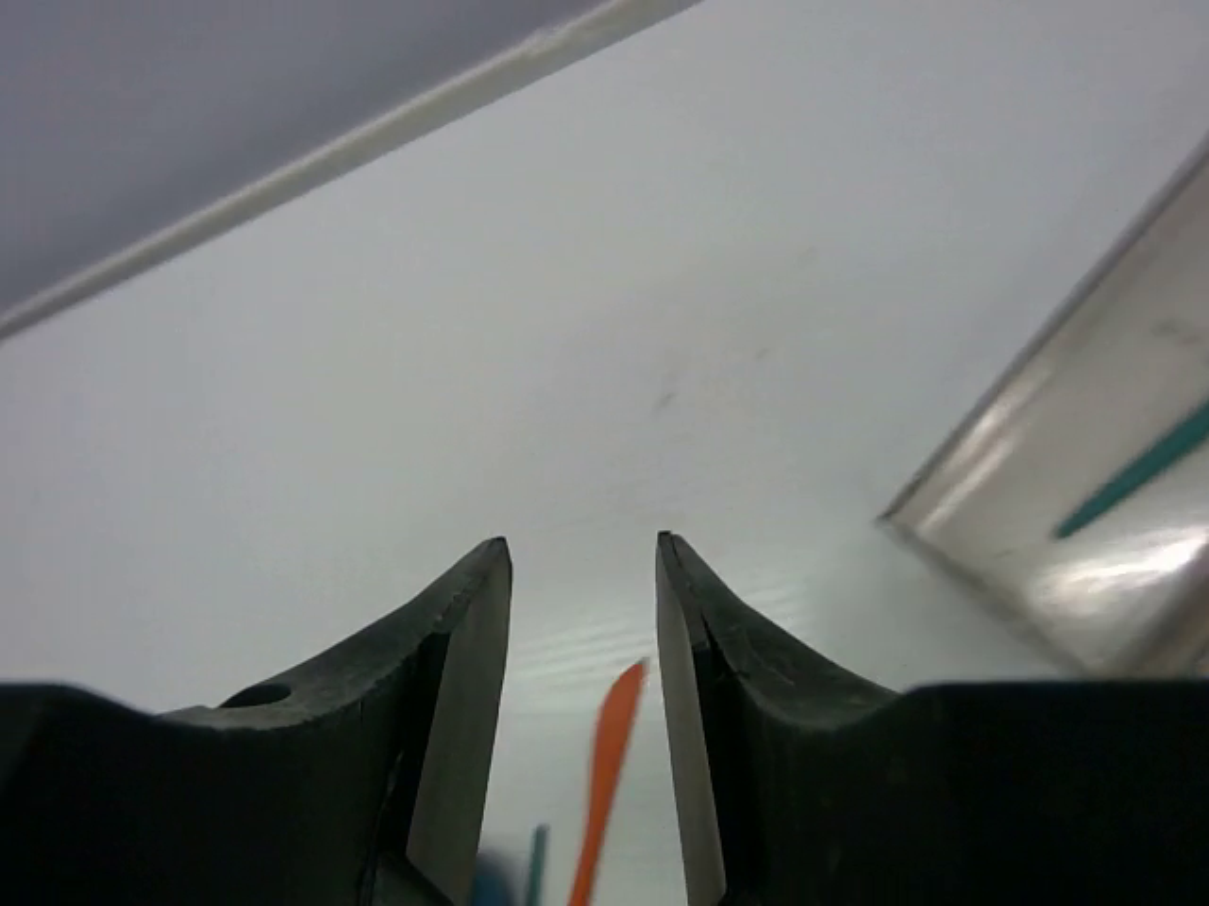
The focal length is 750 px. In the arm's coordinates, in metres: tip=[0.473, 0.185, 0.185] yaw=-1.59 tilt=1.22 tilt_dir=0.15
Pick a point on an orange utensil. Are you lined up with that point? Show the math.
Orange utensil: pixel (618, 706)
Where the gripper would land if lowered straight down: (774, 618)
Gap right in the picture ≈ -0.066 m
Gap up in the picture ≈ -0.031 m
Picture right, in the arm's axes = (cos(yaw), sin(yaw)) = (cos(-1.59), sin(-1.59)) = (-0.019, -1.000)
Picture up, in the arm's axes = (-sin(yaw), cos(yaw)) = (1.000, -0.019)
Move = gap right × picture right + gap up × picture up = -0.066 × (-0.019, -1.000) + (-0.031) × (1.000, -0.019) = (-0.030, 0.067) m
Goal = tip + move = (0.473, 0.185) + (-0.030, 0.067) = (0.443, 0.252) m
Distance to move = √((-0.030)² + 0.067²) = 0.073 m
Lined up (within 0.02 m)? 0.073 ≥ 0.02, so no
